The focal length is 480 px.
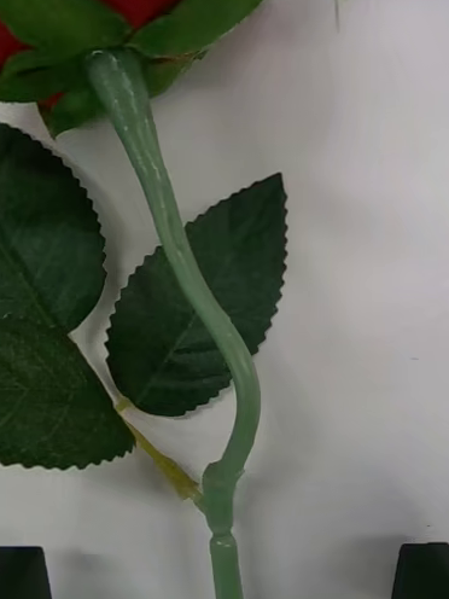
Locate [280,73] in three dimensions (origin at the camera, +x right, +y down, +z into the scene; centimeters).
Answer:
(1.2, -5.0, 10.8)

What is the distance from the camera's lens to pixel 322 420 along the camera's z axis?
10.3 centimetres

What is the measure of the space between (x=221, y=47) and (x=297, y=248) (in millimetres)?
49

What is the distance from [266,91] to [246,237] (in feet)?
0.11

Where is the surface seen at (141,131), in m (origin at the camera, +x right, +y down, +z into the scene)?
(-0.014, -0.029, 0.083)

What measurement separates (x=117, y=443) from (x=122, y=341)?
0.02 m

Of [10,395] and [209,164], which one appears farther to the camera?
[209,164]

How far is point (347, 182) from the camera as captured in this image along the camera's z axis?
0.10 meters

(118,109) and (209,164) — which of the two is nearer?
(118,109)

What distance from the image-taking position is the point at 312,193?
0.347 feet

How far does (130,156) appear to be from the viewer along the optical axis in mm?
85

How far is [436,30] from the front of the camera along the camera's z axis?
10.5 centimetres

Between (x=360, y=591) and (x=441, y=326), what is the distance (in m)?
0.06

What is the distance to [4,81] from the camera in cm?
7.6

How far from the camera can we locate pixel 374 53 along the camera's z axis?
0.11 metres

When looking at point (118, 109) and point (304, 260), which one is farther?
point (304, 260)

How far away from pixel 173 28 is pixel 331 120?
0.150ft

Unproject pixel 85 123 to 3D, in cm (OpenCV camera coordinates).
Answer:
(-3.3, -4.1, 11.3)

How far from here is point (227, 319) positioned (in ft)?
0.29

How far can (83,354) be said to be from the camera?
0.360ft

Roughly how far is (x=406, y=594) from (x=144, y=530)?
2.26 inches
